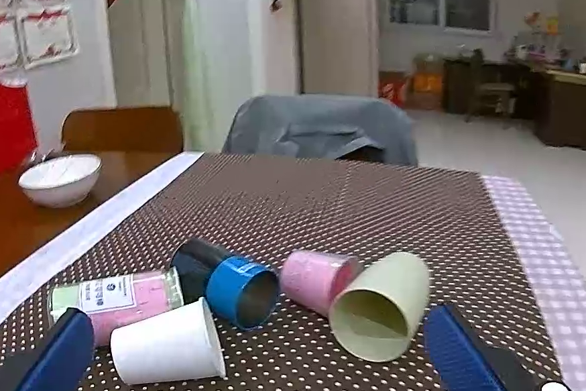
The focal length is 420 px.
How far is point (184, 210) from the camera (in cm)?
66.9
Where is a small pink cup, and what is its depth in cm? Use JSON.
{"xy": [318, 278], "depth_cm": 39.6}
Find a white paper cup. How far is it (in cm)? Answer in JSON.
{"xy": [167, 345], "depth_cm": 31.5}
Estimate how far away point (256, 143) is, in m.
1.116
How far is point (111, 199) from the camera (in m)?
0.717
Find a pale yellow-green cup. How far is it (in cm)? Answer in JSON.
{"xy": [381, 315], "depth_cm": 38.6}
